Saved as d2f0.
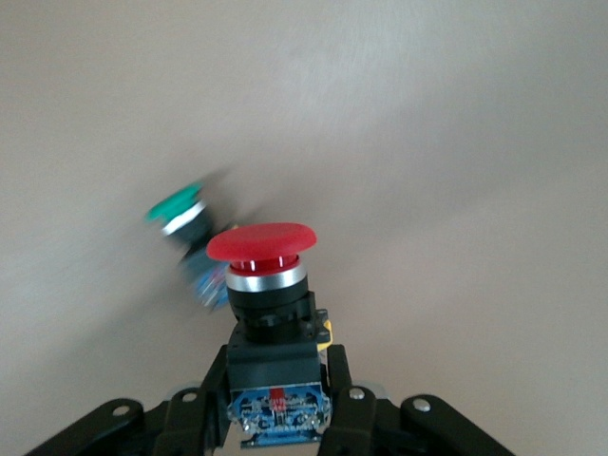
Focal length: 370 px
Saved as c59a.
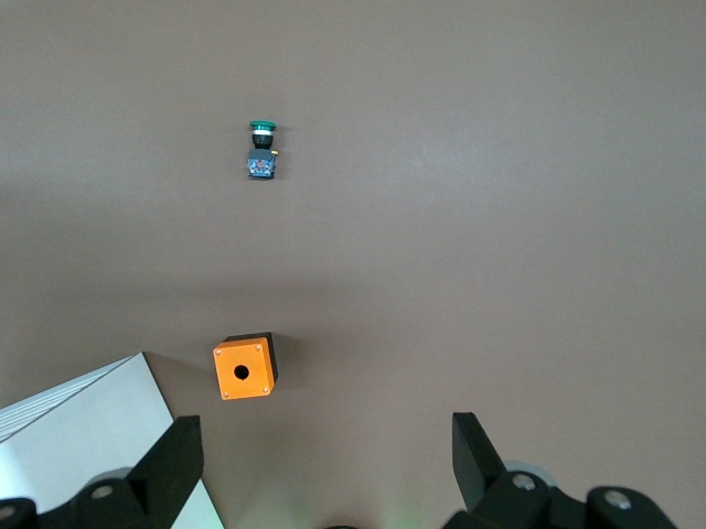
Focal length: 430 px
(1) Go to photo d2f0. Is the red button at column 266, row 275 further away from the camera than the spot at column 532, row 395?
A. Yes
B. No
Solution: B.
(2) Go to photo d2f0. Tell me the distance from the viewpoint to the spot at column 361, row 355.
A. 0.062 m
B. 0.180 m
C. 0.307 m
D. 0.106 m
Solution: C.
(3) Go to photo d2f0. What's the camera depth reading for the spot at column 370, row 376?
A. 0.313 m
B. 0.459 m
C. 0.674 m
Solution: A.
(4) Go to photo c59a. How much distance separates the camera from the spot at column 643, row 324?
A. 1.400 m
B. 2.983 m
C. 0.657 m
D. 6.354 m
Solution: C.
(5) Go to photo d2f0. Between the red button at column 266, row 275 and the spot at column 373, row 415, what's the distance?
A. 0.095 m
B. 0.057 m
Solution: B.
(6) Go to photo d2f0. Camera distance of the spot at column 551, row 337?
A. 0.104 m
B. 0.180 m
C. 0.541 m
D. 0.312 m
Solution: D.
